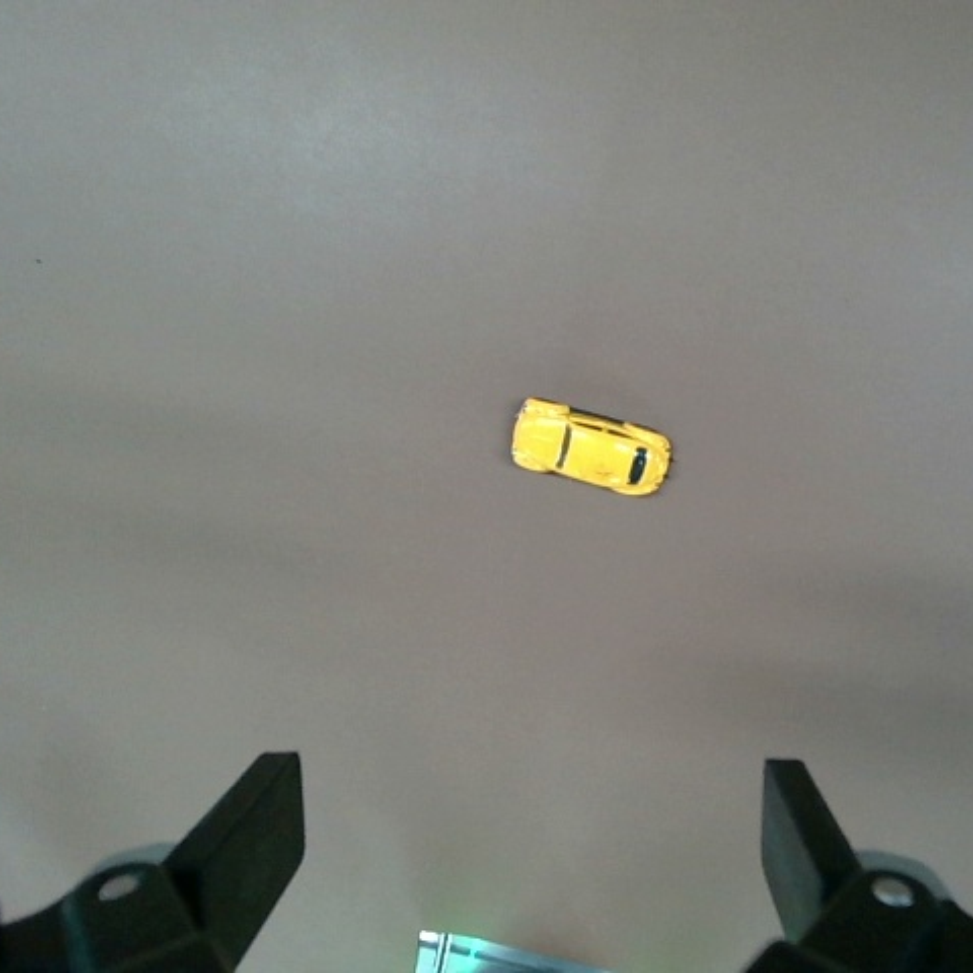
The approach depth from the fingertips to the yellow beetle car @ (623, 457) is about 36.5 centimeters.
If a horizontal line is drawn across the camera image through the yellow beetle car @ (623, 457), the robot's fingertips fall below it.
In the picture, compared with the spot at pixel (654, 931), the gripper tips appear higher.
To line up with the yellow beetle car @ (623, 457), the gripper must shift right.
